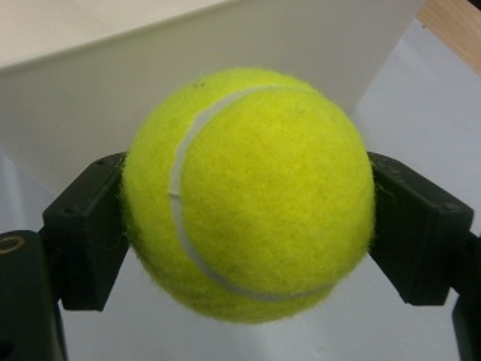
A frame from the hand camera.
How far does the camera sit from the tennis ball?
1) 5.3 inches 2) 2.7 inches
2
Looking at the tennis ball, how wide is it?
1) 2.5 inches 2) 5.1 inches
1
